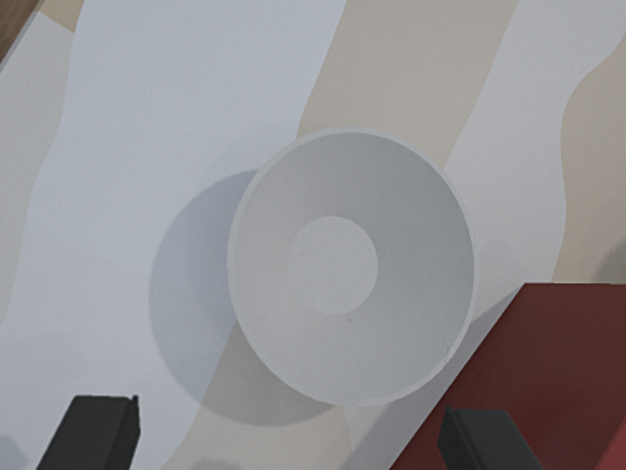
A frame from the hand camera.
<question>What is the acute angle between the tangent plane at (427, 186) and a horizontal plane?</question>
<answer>~44°</answer>
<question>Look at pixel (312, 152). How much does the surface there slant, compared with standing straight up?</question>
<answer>~46°</answer>
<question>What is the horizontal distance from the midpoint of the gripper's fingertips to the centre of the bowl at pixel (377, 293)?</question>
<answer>~4.6 centimetres</answer>
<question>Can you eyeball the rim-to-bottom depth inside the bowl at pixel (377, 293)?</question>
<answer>~2.0 centimetres</answer>
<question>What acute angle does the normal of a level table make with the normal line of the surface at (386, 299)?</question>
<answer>~41°</answer>
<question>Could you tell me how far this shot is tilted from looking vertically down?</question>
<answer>~23°</answer>
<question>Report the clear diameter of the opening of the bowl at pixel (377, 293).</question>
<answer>~7.7 centimetres</answer>
